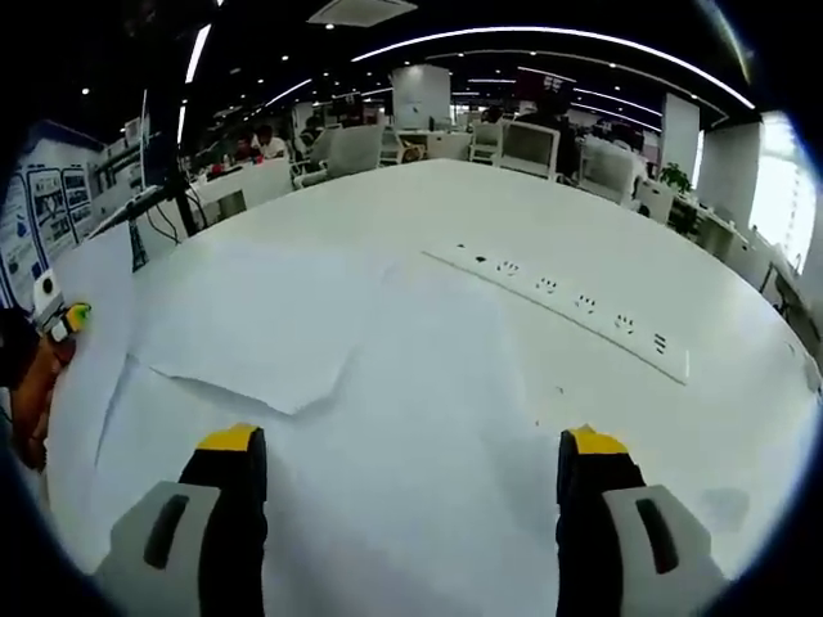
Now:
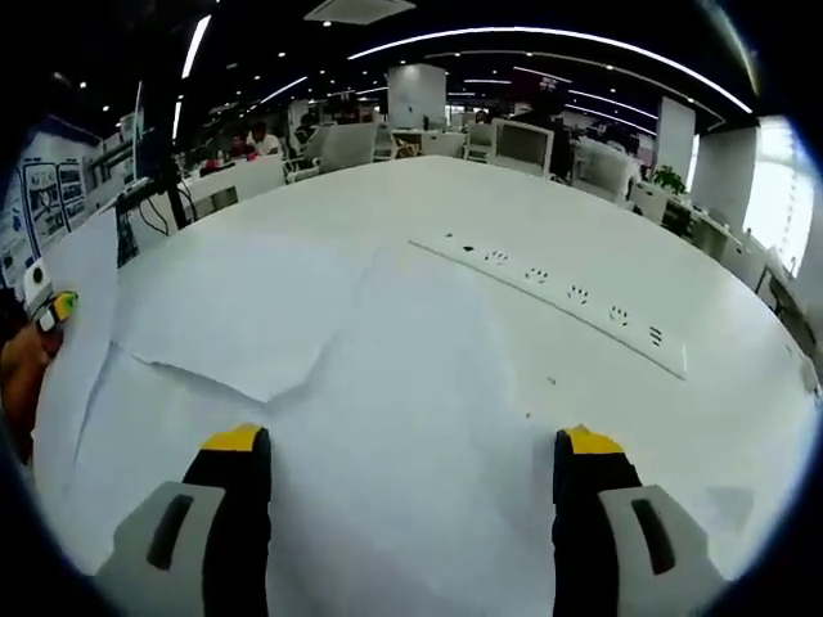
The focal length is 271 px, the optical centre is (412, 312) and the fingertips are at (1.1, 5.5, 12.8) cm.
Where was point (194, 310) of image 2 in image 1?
[212, 322]
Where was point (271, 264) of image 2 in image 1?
[287, 276]
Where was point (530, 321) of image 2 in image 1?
[539, 332]
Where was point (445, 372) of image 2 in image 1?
[459, 383]
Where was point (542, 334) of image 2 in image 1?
[550, 345]
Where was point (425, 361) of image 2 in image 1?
[439, 373]
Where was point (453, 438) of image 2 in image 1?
[466, 446]
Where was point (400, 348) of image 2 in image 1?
[416, 361]
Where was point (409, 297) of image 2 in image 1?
[424, 309]
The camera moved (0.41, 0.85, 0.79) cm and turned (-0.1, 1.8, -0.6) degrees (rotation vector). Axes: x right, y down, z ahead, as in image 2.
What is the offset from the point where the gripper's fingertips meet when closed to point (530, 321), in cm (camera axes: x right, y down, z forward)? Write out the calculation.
In image 1: (539, 332)
Lens distortion: small
Corrected for the turn = (539, 332) rotated by (0.1, -1.8, 0.6) degrees = (529, 333)
Shift in y = 333 − 321 = 12 px
Pixels from centre = 333 − 312 = 21 px
Depth = (focal length × move down − pixels from centre × move ahead) / shift = (271 × 0.85 − 21 × 0.79) / 12 = (230.35 − 16.59) / 12 = 213.76 / 12 = 17.8 cm
Right of the camera ≈ 8.3 cm
Down from the camera ≈ 0.7 cm
From the fingertips = (right, down, depth) − fingertips = (8.3, 0.7, 17.8) − (1.1, 5.5, 12.8) = (7.2, -4.8, 5.0) cm
If I closed now, would that point be between the fingertips? no
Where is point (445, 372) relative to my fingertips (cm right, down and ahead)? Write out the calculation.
In image 1: (459, 383)
Lens distortion: too large to triangulate
Estimated depth ≈ 14.5 cm
Right of the camera = (x − centre x) × depth / focal length = (445 − 412) × 14.5 / 271 = 1.8 cm
Down from the camera = (y − centre y) × depth / focal length = (372 − 312) × 14.5 / 271 = 3.2 cm
From the fingertips = (right, down, depth) − fingertips = (1.8, 3.2, 14.5) − (1.1, 5.5, 12.8) = (0.7, -2.3, 1.7) cm
If I closed now, would that point be between the fingertips? no
